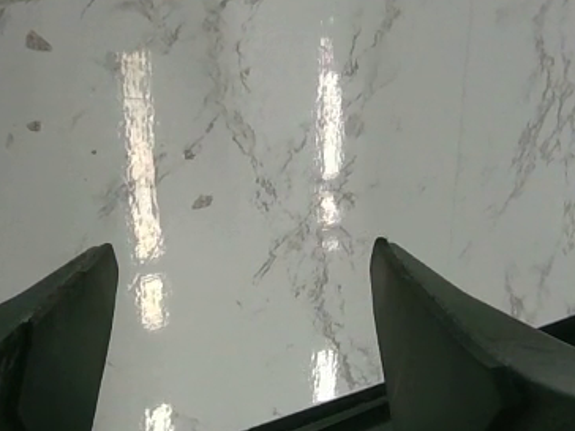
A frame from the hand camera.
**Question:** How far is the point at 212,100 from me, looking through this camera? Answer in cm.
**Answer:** About 28.5 cm.

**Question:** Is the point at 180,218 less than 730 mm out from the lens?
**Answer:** Yes

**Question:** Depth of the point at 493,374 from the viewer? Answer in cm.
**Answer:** Estimated at 7.8 cm.

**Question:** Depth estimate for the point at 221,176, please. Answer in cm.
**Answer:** It's about 29.9 cm away.

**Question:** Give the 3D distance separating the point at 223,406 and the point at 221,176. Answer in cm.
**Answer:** Somewhere around 13.1 cm.

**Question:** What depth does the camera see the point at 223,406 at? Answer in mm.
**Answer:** Roughly 342 mm.

